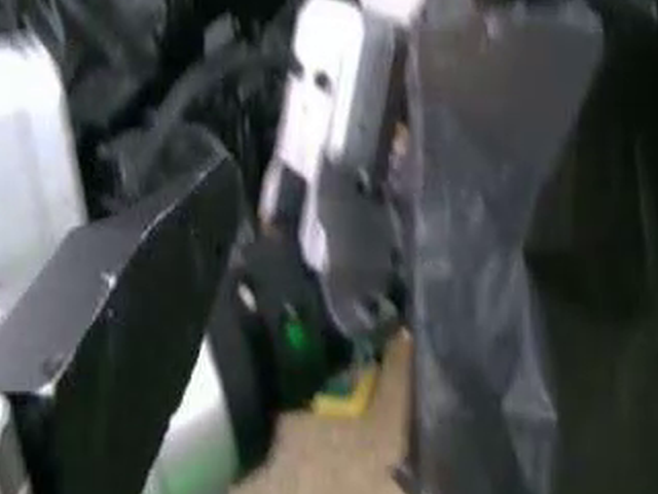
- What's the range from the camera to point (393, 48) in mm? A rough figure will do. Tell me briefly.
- About 215 mm from the camera.
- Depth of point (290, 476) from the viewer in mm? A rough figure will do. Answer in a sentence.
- Point (290, 476) sits about 702 mm away.
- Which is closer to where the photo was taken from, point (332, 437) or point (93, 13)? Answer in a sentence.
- I'd say point (332, 437).
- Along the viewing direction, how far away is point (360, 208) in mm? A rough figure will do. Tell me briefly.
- Somewhere near 223 mm.
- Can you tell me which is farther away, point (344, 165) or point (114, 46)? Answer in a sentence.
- Point (114, 46) is farther.
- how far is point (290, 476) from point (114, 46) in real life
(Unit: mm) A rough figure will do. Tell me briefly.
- roughly 518 mm
